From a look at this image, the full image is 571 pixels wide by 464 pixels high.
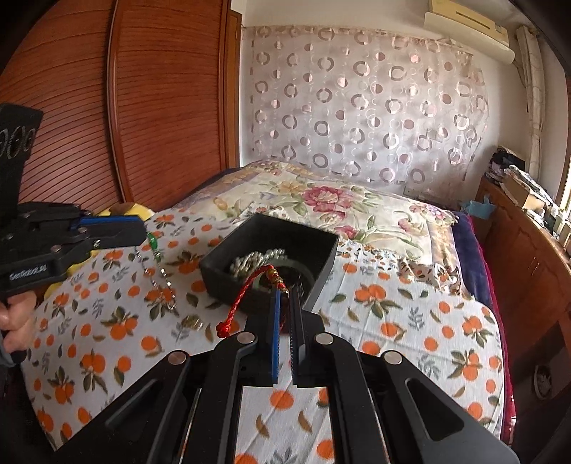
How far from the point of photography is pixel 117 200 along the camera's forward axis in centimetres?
73.8

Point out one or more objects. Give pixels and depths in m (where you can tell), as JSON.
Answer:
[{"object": "wooden wardrobe", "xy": [107, 107]}, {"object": "red cord bracelet", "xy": [239, 297]}, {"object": "black open box", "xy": [271, 228], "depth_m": 0.315}, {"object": "green stone", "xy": [153, 245]}]

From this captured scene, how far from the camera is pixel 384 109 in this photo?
1.494m

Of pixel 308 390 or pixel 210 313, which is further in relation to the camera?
pixel 210 313

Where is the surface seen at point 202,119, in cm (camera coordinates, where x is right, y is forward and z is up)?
(-45.2, 101.8, 66.9)

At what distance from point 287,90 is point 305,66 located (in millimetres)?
306

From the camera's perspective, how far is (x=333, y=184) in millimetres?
1268

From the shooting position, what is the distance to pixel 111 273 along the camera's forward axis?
0.911 feet

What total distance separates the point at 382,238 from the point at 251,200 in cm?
61.7

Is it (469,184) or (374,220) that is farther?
(469,184)

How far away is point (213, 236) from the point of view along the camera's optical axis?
0.365m

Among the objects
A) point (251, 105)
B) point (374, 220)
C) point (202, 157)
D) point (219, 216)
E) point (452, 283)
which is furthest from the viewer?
point (251, 105)

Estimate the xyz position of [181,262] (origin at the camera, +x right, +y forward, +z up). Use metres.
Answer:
(-0.157, 0.310, -0.034)

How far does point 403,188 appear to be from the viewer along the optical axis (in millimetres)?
1807

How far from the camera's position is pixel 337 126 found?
1760 millimetres

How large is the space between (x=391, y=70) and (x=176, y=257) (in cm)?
204.0

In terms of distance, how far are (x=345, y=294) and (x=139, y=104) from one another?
1.009 metres

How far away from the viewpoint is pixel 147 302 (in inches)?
9.58
